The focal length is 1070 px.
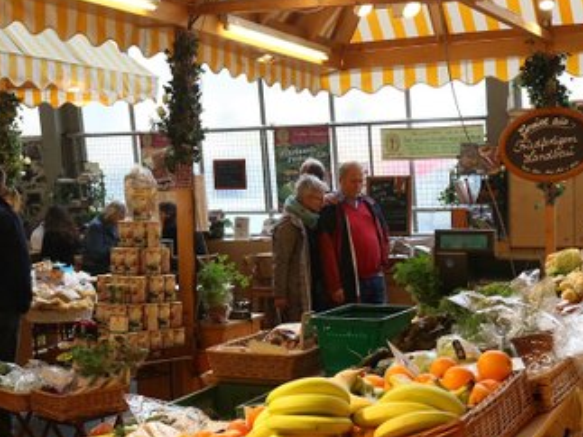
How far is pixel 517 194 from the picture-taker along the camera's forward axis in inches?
373

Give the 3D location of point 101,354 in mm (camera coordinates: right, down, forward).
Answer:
(-969, 699, 5513)

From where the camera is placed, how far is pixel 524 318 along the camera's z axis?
3.52 meters

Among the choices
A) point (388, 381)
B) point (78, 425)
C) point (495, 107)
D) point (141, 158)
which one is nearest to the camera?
point (388, 381)

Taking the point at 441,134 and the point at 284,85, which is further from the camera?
the point at 441,134

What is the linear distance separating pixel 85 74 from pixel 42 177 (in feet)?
21.4

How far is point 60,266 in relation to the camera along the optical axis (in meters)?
9.49

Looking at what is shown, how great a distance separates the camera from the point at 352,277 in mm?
7208

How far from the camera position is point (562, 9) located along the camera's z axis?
28.4 feet

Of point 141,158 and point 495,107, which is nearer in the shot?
point 495,107

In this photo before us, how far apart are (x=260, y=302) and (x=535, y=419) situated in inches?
331

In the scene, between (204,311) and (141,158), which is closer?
(204,311)

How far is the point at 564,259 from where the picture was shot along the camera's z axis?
5.68 metres

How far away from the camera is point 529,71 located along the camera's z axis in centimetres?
763

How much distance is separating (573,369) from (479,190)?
7111 millimetres

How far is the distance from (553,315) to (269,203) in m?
10.0

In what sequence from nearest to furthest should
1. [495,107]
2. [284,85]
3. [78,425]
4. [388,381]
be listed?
[388,381]
[78,425]
[284,85]
[495,107]

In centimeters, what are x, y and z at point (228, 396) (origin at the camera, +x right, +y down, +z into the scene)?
(-28, 80, 477)

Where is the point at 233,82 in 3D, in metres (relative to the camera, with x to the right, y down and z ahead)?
(-0.74, -1.75, 13.87)

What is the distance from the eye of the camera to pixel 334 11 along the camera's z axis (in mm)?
8363

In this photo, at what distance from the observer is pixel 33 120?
15856 millimetres

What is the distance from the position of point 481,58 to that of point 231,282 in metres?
2.62

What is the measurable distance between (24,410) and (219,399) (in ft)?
4.41
